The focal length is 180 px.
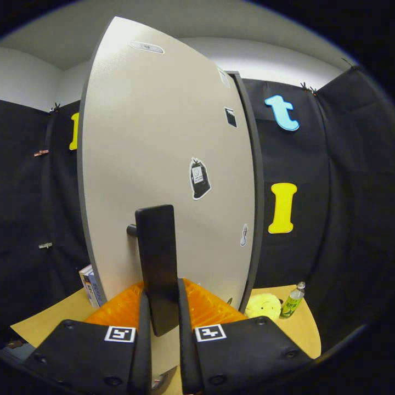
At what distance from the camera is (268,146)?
2.824 ft

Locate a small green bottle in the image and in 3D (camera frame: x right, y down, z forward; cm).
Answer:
(292,300), at (36.6, 40.4, 46.8)

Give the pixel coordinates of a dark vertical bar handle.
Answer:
(155, 246)

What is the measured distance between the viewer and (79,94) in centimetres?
87.3

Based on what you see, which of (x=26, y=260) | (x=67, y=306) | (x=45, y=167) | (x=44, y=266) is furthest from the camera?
(x=45, y=167)

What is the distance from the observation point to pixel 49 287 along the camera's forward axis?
0.680m

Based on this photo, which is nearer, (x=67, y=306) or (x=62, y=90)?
(x=67, y=306)

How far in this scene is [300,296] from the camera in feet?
1.517

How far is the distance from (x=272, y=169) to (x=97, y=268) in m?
0.928

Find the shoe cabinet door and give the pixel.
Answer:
(161, 142)

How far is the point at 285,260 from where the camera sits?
2.992 feet

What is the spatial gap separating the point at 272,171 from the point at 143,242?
902mm

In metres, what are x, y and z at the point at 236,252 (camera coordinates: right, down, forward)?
(0.073, 0.111, 0.303)

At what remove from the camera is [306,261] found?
0.900m

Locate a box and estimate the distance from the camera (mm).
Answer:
(88, 286), 519 mm

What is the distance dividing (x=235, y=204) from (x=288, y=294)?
28.76 inches

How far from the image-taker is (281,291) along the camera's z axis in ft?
2.280

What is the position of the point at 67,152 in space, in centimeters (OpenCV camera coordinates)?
(-77.1, -33.4, 85.5)

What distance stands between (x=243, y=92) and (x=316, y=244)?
101.1 cm

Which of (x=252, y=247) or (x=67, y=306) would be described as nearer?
(x=252, y=247)

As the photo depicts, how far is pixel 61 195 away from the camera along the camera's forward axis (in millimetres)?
840
